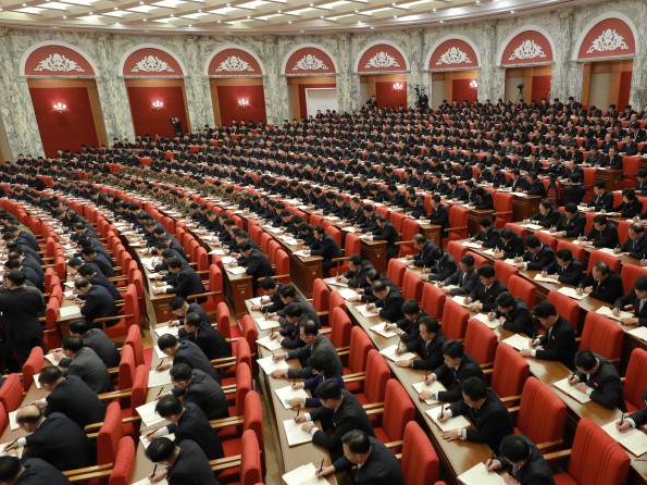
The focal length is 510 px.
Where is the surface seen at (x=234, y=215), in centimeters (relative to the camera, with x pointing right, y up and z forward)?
(-188, 56, 1155)

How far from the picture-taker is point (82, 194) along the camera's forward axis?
1606 cm

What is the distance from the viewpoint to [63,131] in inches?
936

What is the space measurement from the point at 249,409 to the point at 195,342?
170cm

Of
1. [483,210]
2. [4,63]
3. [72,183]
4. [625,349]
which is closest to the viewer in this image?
[625,349]

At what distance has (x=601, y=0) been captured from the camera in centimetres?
1642

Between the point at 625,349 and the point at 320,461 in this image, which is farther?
the point at 625,349

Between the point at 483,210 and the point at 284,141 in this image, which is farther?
the point at 284,141

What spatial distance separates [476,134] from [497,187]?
6.60 m

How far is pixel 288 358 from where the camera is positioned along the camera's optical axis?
503 centimetres

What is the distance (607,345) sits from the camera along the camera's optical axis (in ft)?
14.6

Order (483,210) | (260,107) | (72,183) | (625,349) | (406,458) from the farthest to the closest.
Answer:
(260,107), (72,183), (483,210), (625,349), (406,458)

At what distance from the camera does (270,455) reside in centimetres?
494

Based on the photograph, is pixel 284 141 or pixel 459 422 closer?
pixel 459 422

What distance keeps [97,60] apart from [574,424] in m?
24.6

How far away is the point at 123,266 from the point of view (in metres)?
9.00

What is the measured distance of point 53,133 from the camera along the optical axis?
23.6 metres

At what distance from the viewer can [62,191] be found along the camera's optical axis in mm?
17393

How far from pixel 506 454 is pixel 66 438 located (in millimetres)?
3228

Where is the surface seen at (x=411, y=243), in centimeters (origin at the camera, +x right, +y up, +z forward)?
(154, -2, 880)

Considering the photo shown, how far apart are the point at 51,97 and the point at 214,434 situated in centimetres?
2301

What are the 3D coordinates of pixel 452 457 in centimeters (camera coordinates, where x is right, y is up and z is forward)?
(90, -150, 342)

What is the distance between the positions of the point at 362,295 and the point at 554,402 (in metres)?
3.07
